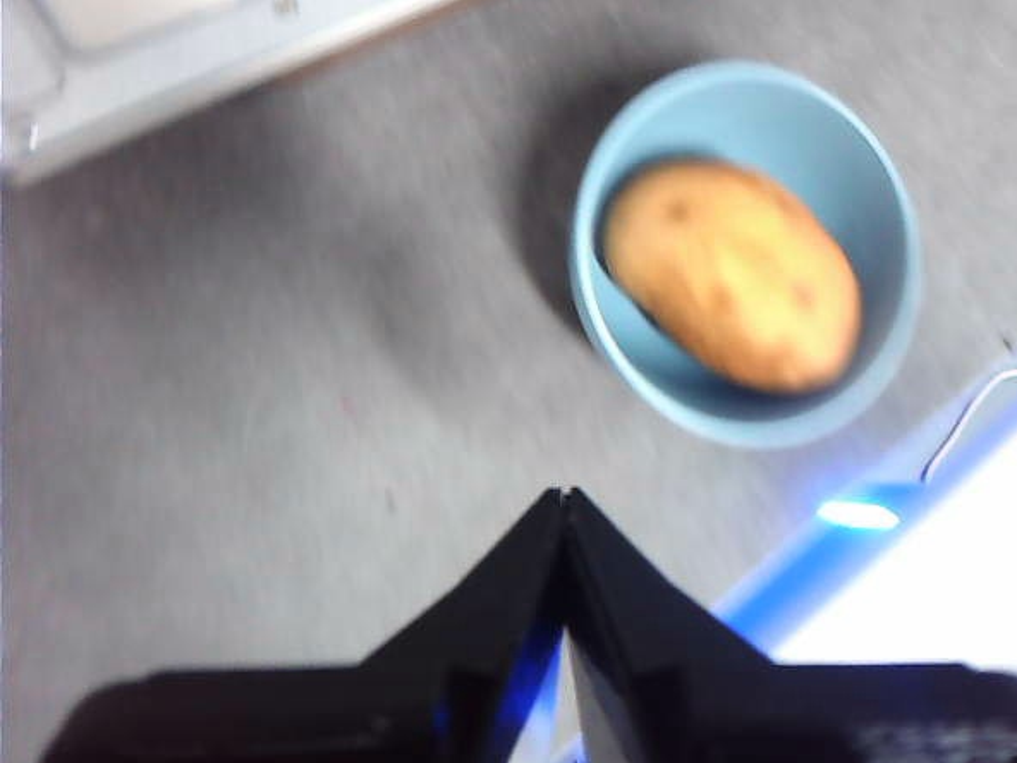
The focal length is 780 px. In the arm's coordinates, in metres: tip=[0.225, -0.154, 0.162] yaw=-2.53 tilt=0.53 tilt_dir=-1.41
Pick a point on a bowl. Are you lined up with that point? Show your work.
Bowl: at (758, 115)
Going straight down, the gripper lands at: (457, 490)
Offset right in the picture ≈ 0.097 m
Offset up in the picture ≈ 0.128 m
Picture right, in the arm's axes = (cos(yaw), sin(yaw)) = (cos(-2.53), sin(-2.53)) = (-0.819, -0.574)
Picture up, in the arm's axes = (-sin(yaw), cos(yaw)) = (0.574, -0.819)
Move = offset right × picture right + offset up × picture up = 0.097 × (-0.819, -0.574) + 0.128 × (0.574, -0.819) = (-0.006, -0.161) m
New position = tip + move = (0.225, -0.154) + (-0.006, -0.161) = (0.219, -0.315) m
Distance to move = √((-0.006)² + (-0.161)²) = 0.161 m
Lined up (within 0.02 m)? 0.161 ≥ 0.02, so no
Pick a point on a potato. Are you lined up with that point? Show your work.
Potato: at (712, 244)
Going straight down, the gripper lands at: (457, 490)
Offset right in the picture ≈ 0.074 m
Offset up in the picture ≈ 0.080 m
Picture right, in the arm's axes = (cos(yaw), sin(yaw)) = (cos(-2.53), sin(-2.53)) = (-0.819, -0.574)
Picture up, in the arm's axes = (-sin(yaw), cos(yaw)) = (0.574, -0.819)
Move = offset right × picture right + offset up × picture up = 0.074 × (-0.819, -0.574) + 0.080 × (0.574, -0.819) = (-0.015, -0.108) m
New position = tip + move = (0.225, -0.154) + (-0.015, -0.108) = (0.210, -0.262) m
Distance to move = √((-0.015)² + (-0.108)²) = 0.109 m
Lined up (within 0.02 m)? 0.109 ≥ 0.02, so no
